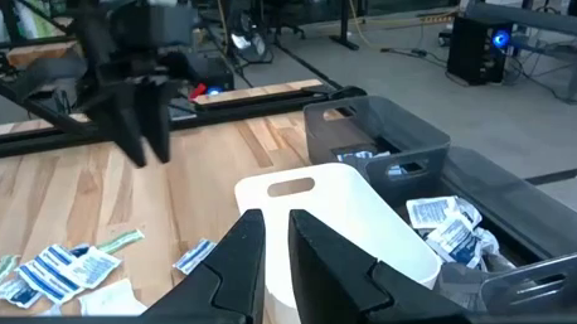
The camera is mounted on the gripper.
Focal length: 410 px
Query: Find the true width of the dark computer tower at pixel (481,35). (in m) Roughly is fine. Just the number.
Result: 0.4
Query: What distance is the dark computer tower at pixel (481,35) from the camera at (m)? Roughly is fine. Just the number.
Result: 2.9
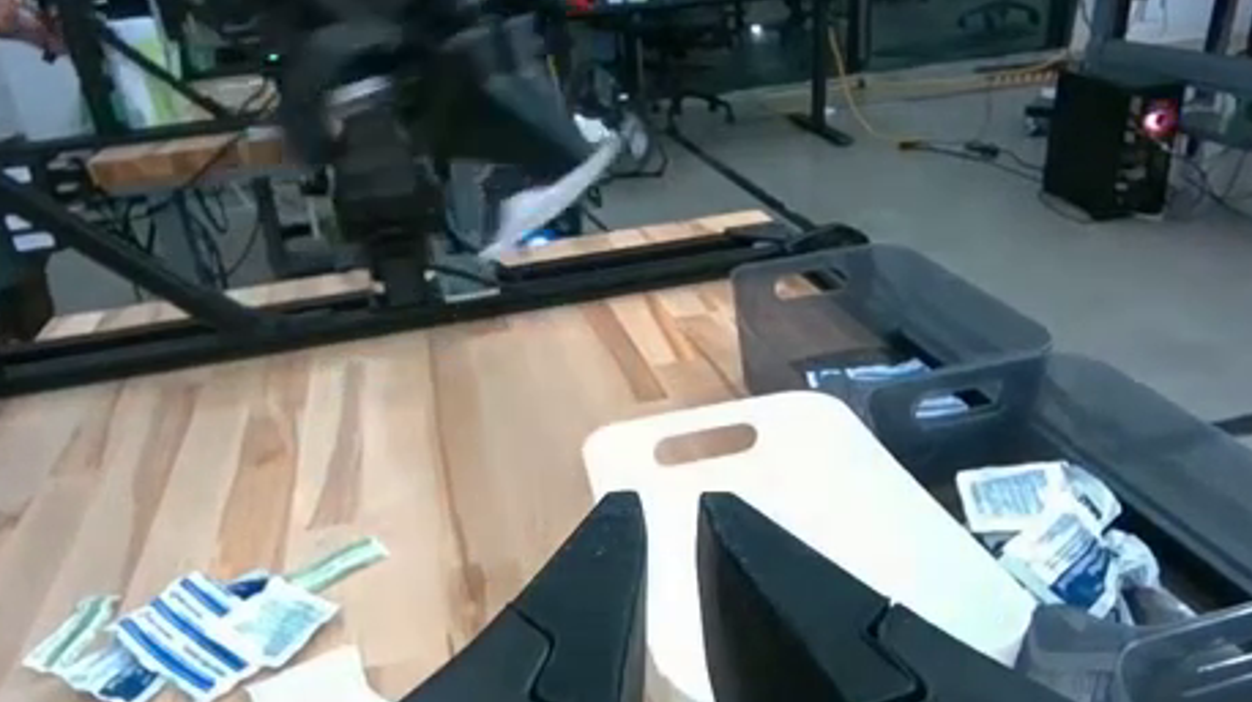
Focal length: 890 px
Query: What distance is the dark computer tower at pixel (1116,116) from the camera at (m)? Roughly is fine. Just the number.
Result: 2.9
